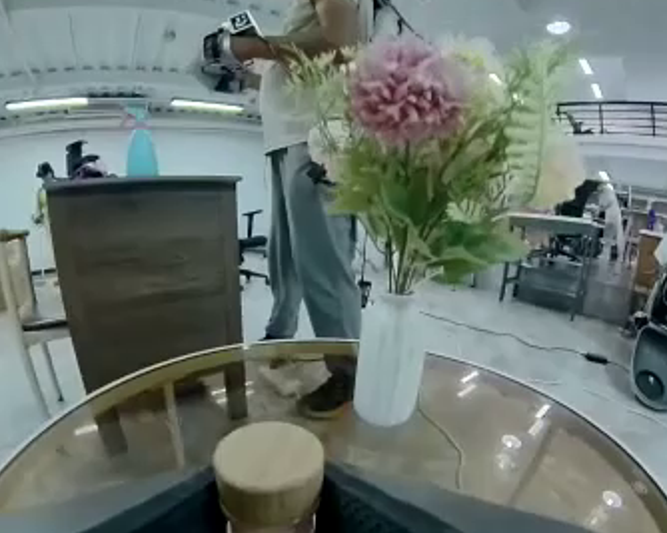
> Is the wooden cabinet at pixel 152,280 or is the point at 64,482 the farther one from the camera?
The wooden cabinet at pixel 152,280, it's more distant.
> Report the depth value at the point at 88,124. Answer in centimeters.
Approximately 375.1 cm.
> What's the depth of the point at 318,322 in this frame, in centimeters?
Roughly 96.4 cm from the viewpoint.
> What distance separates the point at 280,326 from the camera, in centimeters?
It's roughly 124.1 cm from the lens.
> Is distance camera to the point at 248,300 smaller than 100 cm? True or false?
False.
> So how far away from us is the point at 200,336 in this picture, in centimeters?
I'd estimate 75.2 cm.
